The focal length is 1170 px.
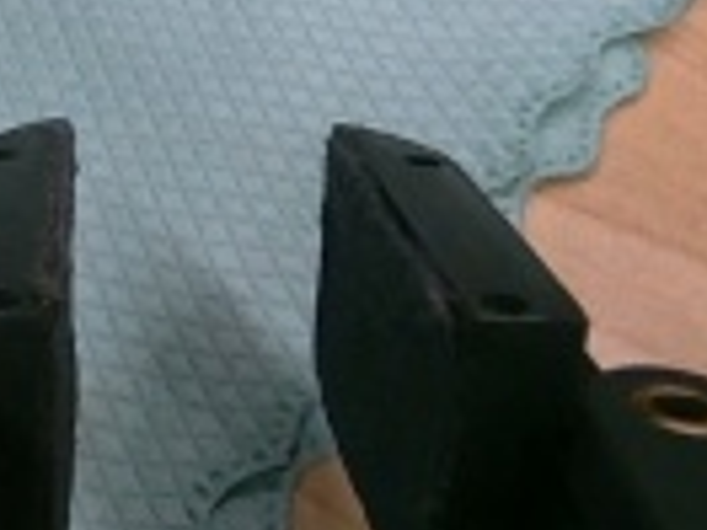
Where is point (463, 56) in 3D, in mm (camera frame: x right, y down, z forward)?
(12, -25, 141)

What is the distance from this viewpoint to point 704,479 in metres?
0.07

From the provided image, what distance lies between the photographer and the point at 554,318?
0.07 metres

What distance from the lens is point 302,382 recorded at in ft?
0.39

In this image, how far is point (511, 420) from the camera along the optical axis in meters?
0.07

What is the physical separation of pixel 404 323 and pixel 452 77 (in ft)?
0.21

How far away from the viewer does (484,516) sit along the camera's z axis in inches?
2.96

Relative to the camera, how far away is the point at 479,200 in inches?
3.41

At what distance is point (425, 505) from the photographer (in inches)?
2.99

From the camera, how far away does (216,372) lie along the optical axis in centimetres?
11.9

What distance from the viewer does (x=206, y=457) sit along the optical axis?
11.4 cm

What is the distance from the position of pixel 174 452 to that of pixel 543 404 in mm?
51

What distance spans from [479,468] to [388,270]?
1.5 centimetres

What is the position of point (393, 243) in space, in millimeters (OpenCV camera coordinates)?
(2, -2, 81)

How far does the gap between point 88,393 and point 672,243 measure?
0.209 feet

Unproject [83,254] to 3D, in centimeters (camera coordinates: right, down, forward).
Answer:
(-2.9, -0.1, 12.3)

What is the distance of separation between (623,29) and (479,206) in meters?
0.07
